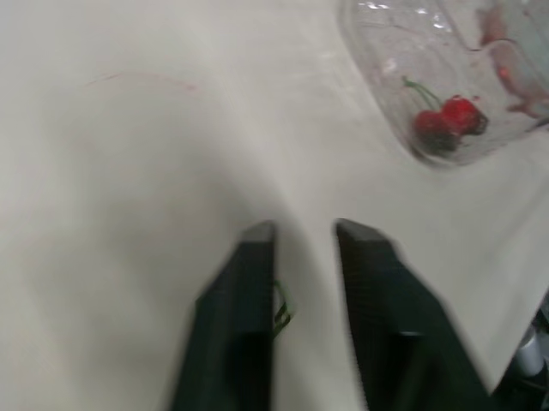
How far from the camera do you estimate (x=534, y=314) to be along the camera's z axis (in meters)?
0.222

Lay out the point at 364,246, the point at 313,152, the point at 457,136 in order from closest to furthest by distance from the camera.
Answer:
the point at 364,246 < the point at 313,152 < the point at 457,136

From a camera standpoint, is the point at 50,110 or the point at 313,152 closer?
the point at 50,110

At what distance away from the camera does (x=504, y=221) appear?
24.3 centimetres

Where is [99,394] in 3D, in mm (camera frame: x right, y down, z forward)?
(-47, 51, 90)

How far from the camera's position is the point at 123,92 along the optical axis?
4.99 inches

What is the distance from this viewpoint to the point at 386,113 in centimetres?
21.3

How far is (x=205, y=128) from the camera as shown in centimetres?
13.9

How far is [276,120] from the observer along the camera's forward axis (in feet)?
0.530

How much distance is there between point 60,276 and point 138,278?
0.021 meters

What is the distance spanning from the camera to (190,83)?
0.471ft

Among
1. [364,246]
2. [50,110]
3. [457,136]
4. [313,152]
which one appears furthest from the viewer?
[457,136]

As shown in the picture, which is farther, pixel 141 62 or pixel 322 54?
pixel 322 54

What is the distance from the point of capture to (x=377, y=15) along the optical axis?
0.813 feet

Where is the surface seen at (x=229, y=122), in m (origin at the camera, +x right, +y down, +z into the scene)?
(-0.019, -0.037, 0.146)

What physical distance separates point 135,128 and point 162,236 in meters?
0.043

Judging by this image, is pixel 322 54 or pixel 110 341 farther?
pixel 322 54

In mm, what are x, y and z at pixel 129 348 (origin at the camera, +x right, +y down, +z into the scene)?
(-42, 41, 97)

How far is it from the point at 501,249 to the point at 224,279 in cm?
22.8

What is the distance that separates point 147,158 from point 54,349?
0.066 m

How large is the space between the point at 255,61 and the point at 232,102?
3.3 centimetres

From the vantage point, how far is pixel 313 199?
154 millimetres

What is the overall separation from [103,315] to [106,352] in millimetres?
10
